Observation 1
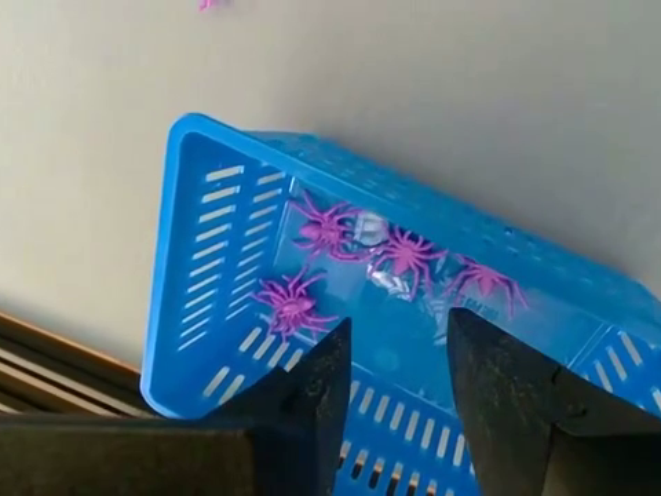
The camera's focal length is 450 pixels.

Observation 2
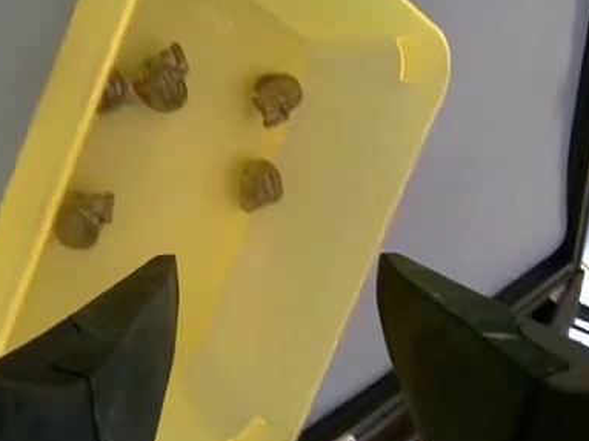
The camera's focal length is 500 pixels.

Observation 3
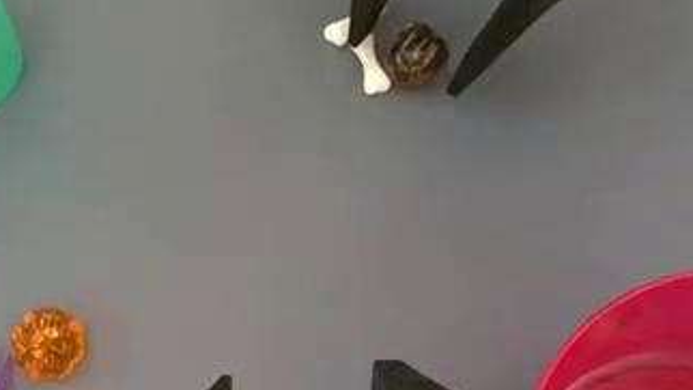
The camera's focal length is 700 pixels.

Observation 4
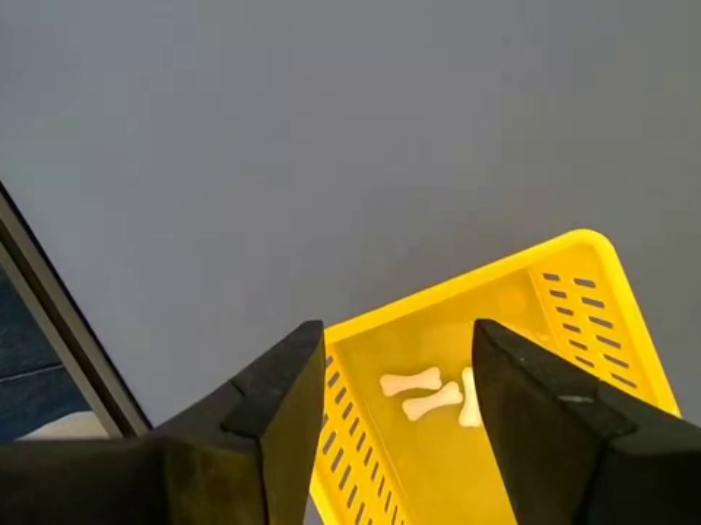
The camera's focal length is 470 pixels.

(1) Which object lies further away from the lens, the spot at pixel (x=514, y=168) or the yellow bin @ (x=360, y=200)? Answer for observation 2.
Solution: the spot at pixel (x=514, y=168)
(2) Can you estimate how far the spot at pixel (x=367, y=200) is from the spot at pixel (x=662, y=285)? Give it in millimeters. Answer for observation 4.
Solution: 124 mm
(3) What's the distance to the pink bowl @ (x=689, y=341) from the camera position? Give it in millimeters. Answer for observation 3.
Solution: 215 mm
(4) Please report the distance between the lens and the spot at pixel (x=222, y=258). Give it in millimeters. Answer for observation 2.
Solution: 234 mm
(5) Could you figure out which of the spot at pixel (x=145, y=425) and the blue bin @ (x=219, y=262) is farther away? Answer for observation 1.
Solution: the blue bin @ (x=219, y=262)
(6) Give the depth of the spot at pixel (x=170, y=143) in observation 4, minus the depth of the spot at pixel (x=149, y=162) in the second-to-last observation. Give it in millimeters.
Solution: -38 mm
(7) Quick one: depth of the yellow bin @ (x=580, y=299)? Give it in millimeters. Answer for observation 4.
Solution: 161 mm
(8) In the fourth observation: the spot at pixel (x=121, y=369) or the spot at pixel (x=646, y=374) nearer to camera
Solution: the spot at pixel (x=646, y=374)
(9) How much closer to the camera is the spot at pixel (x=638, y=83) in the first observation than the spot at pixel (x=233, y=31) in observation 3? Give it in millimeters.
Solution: 144 mm
